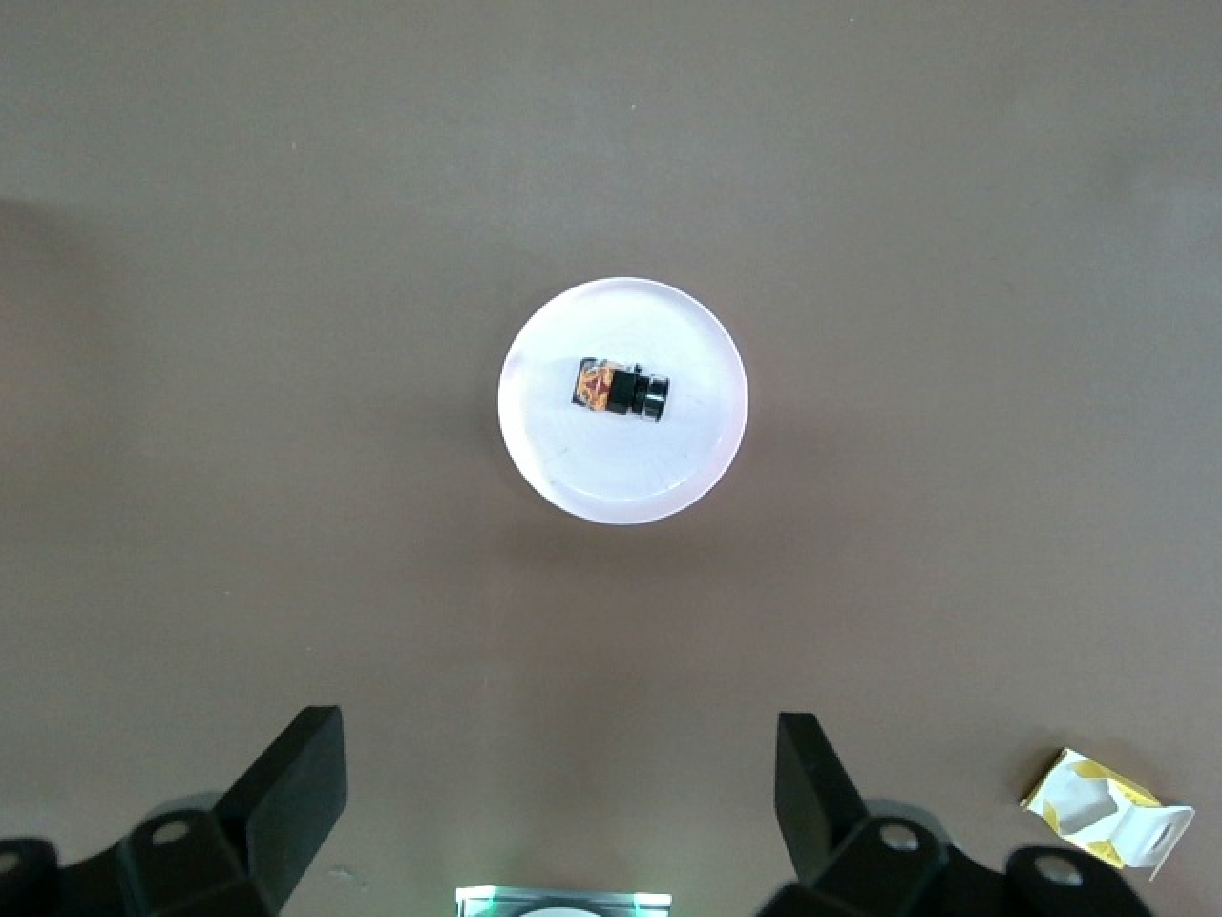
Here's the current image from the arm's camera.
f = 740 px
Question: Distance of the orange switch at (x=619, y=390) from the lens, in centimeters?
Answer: I'd say 53.3 centimeters.

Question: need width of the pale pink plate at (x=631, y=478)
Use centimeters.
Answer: The pale pink plate at (x=631, y=478): about 18.8 centimeters.

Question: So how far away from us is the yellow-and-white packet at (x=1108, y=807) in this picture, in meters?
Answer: About 0.627 meters from the camera.

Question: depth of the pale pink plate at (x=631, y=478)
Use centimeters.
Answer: Depth: 57.9 centimeters.

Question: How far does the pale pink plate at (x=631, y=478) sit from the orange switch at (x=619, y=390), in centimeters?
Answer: I get 7.9 centimeters.

